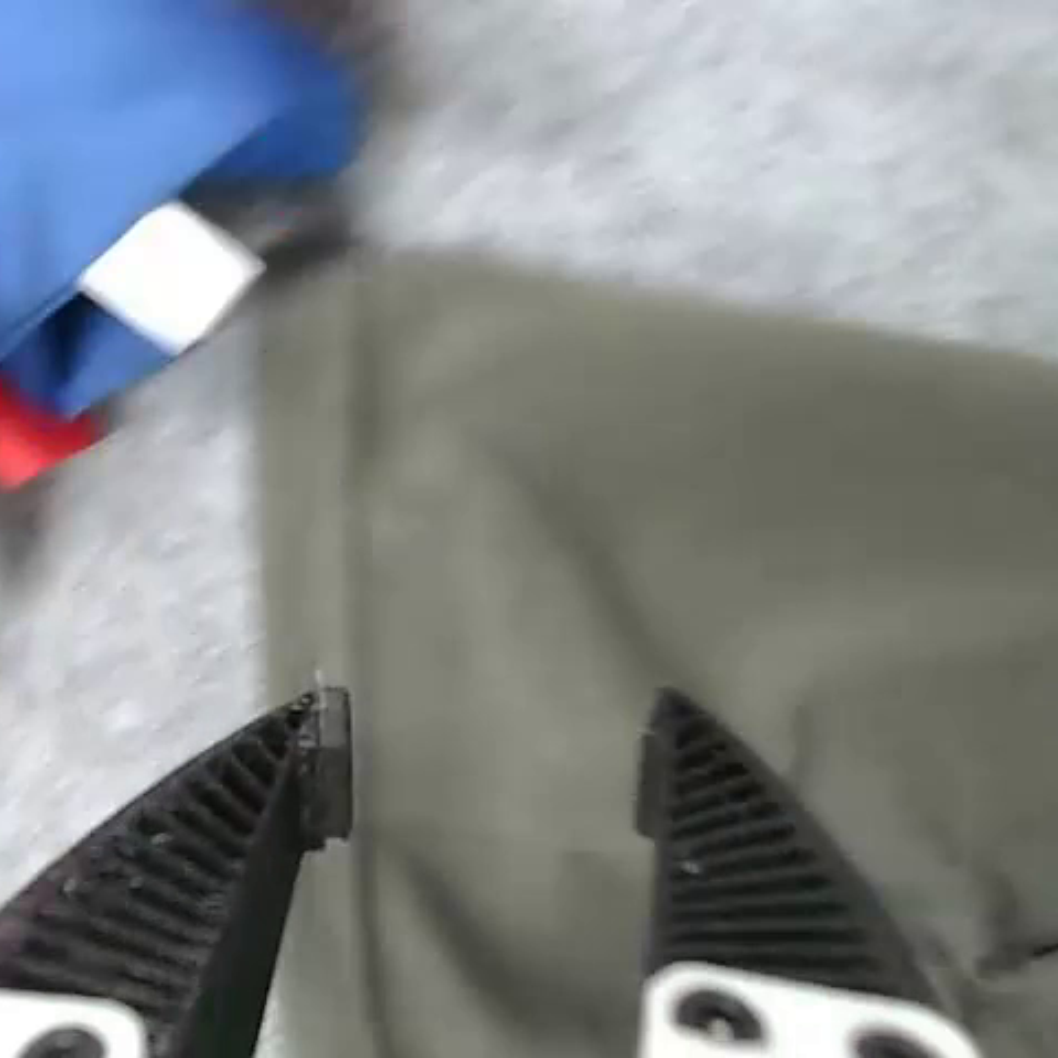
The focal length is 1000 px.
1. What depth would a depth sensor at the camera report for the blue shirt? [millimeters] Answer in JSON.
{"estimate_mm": 120}
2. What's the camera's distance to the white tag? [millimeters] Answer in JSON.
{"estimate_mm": 129}
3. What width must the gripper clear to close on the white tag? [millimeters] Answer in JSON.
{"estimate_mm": 16}
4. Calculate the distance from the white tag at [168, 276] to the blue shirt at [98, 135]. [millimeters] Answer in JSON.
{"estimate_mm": 18}
